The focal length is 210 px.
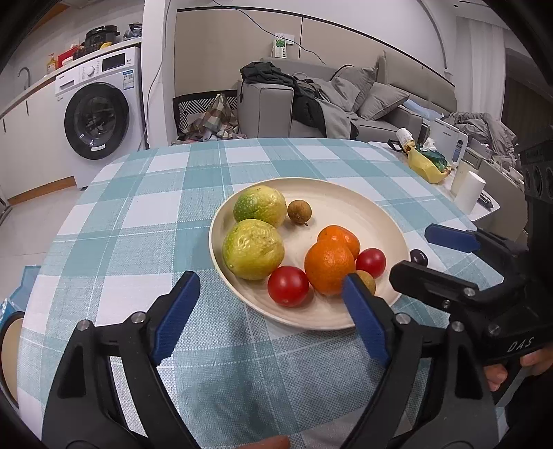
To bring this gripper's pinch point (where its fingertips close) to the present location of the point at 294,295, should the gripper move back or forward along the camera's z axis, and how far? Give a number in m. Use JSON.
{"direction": "forward", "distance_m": 0.023}

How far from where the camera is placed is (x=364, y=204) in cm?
25.4

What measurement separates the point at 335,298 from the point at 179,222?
0.199 metres

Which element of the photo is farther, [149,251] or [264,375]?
[149,251]

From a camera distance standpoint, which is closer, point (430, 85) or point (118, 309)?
point (118, 309)

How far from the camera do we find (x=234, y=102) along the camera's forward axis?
6.805 feet

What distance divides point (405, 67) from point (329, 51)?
1.027 m

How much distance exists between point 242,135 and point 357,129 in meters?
0.987

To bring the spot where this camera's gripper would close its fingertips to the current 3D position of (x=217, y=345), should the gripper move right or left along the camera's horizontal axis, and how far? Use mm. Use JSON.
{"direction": "left", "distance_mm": 41}

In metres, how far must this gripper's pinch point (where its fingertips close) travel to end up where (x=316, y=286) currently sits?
0.049

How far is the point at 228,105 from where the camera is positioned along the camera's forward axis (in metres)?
2.037

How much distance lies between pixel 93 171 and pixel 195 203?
1.697m

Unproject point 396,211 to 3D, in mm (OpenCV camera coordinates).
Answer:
(195, -8, 290)

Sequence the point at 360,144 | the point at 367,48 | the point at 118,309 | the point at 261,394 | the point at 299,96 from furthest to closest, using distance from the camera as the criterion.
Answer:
the point at 367,48
the point at 299,96
the point at 360,144
the point at 118,309
the point at 261,394

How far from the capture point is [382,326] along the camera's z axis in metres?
0.063

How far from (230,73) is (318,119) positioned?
1.352 metres

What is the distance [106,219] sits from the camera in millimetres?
244

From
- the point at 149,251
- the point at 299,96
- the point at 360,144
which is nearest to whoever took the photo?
the point at 149,251

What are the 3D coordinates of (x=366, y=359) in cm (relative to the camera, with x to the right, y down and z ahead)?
(7.6, 11.3, 12.8)

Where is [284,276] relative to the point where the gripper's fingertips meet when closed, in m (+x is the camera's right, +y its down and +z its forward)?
(0.011, 0.011, 0.028)

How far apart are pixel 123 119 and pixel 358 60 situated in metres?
2.541

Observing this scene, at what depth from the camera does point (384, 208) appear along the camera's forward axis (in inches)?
11.60

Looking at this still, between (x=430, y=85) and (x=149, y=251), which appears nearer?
(x=149, y=251)

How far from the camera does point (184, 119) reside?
203.0 centimetres

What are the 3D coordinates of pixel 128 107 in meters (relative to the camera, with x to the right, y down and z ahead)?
(-1.067, -0.819, 1.176)

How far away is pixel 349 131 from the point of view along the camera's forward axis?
1.326 metres

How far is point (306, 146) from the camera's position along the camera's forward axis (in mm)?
492
